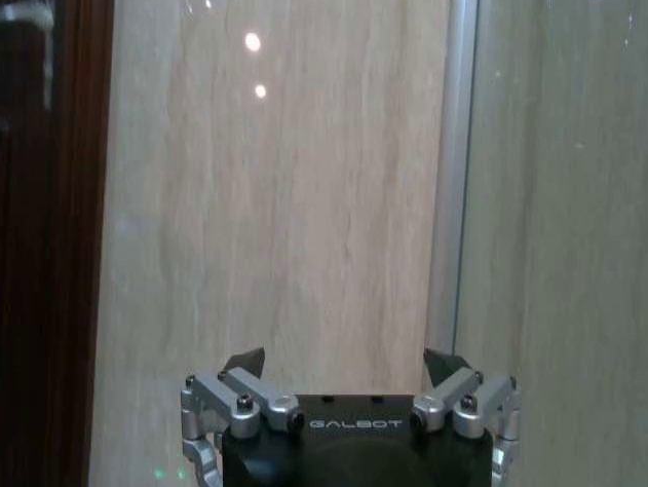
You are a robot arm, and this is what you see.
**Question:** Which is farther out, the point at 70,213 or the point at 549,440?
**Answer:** Comparing how far the point at 70,213 and the point at 549,440 are from the camera, the farther is the point at 549,440.

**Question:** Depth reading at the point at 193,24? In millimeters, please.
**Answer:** From where the picture was taken, the point at 193,24 is about 454 millimeters away.

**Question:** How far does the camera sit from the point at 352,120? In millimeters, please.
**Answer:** Seen from the camera, the point at 352,120 lies at a depth of 481 millimeters.

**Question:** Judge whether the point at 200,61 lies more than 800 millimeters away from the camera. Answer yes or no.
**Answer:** no

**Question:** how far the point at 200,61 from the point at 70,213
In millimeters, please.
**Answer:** Straight-line distance, the point at 200,61 to the point at 70,213: 225 millimeters.

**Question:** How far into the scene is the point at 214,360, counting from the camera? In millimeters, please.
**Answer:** The picture puts the point at 214,360 at a depth of 469 millimeters.

